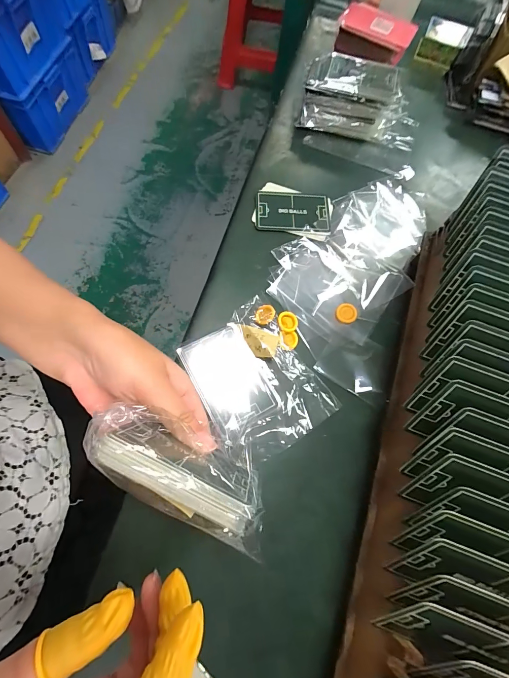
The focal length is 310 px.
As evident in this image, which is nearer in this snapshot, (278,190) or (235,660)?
(235,660)

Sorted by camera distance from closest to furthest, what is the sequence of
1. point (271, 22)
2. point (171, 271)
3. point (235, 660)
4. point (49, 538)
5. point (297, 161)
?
point (235, 660) → point (49, 538) → point (297, 161) → point (171, 271) → point (271, 22)

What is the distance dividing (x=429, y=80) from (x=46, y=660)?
2.343 ft

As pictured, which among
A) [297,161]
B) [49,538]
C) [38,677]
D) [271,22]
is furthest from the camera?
[271,22]

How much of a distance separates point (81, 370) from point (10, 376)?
0.714 feet

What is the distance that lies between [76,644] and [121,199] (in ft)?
4.67

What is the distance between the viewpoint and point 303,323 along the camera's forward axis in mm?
309

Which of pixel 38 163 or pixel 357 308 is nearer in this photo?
pixel 357 308

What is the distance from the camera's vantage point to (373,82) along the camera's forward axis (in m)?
0.36

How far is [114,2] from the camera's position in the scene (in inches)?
58.75

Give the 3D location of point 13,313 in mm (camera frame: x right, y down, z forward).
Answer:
(-179, -19, 217)

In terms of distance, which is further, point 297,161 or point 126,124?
point 126,124

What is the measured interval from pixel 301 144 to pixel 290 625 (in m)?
0.49

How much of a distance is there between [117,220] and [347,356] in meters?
1.20

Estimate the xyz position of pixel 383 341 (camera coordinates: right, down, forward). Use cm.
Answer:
(12.5, 0.2, 31.0)

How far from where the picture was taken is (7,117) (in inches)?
42.72

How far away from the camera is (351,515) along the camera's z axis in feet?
0.83

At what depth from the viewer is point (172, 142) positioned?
53.49 inches

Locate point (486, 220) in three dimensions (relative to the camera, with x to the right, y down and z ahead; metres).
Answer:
(0.169, -0.088, 0.235)

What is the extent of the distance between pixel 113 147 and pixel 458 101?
1.43 m

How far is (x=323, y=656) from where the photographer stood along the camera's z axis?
8.91 inches

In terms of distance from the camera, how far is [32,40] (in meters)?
1.05

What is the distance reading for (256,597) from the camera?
0.769 ft
